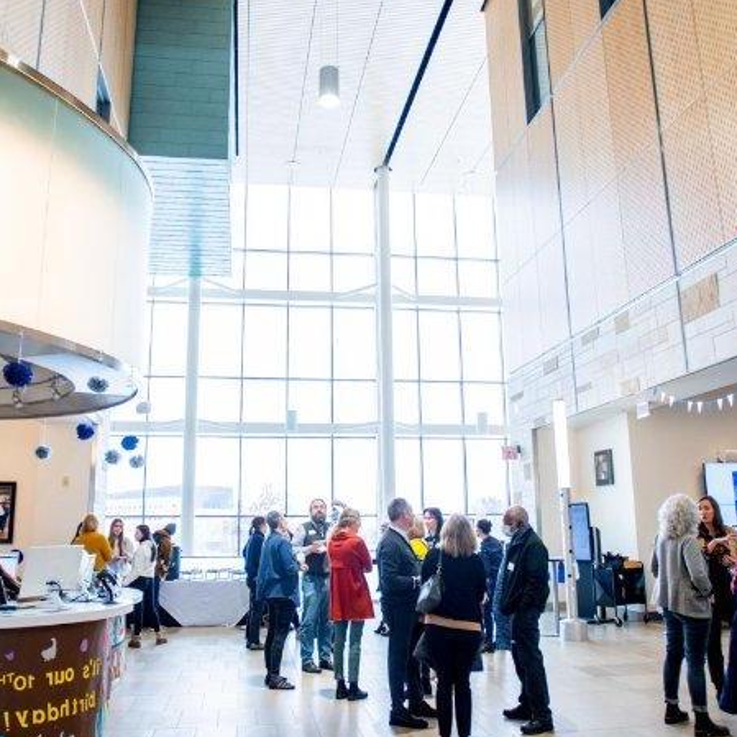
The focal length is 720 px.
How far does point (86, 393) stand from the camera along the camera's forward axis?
219 inches

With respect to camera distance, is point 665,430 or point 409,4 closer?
point 665,430

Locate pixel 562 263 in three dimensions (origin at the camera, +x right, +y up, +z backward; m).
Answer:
(2.76, 1.50, -10.33)

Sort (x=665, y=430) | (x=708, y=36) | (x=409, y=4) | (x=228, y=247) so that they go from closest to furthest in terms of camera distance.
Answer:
(x=708, y=36) → (x=665, y=430) → (x=409, y=4) → (x=228, y=247)

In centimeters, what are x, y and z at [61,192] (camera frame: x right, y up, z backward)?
(-191, 109, -447)

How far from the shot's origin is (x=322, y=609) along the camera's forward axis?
7.16 m

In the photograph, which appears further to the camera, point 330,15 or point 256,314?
point 256,314

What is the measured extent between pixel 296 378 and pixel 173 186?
725cm

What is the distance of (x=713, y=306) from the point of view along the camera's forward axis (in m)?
7.07

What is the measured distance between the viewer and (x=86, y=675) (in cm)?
420

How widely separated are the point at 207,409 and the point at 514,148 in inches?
366

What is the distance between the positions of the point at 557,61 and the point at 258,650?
8.99 metres

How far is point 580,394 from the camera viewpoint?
9904 millimetres

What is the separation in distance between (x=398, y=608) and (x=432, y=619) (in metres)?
0.91

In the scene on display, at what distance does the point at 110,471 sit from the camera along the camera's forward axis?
54.2 feet

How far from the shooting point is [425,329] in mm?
18555

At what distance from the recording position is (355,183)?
1781 cm

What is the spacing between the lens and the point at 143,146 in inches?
418

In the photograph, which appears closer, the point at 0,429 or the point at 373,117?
the point at 0,429

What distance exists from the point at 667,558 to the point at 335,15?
10.5 metres

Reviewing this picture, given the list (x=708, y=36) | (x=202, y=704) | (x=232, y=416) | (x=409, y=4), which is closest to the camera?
(x=202, y=704)

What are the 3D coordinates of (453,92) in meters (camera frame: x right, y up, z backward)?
(1.70, 5.50, -14.42)

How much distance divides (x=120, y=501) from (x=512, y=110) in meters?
11.7
